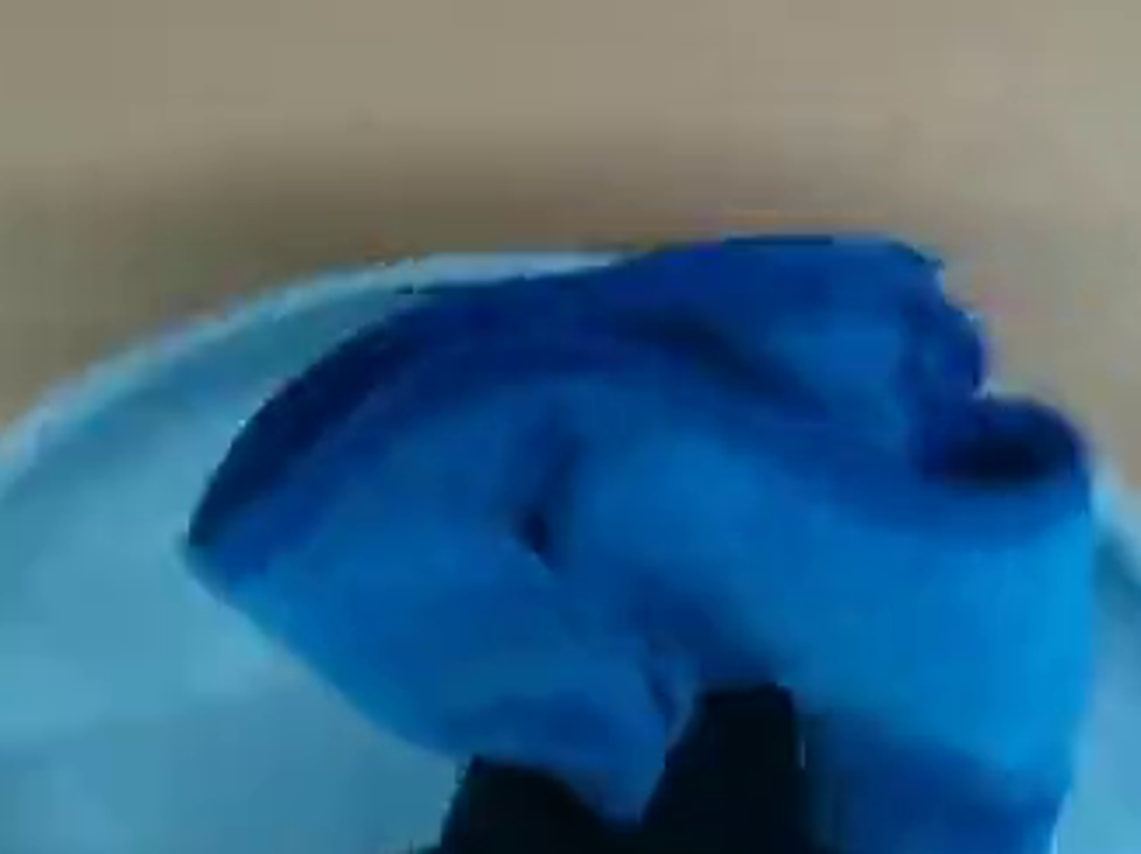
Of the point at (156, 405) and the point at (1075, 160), the point at (1075, 160) is lower.
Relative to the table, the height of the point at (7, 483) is 0.027 m.
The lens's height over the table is 0.186 m.
